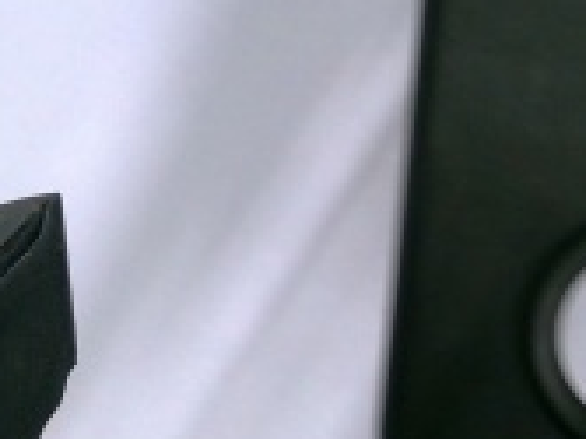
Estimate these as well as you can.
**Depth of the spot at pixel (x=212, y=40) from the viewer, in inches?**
8.4

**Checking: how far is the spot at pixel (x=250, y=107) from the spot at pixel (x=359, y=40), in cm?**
3.7

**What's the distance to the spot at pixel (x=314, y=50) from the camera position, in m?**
0.219

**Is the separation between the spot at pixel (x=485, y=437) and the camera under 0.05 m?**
no

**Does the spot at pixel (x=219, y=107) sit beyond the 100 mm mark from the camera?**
yes

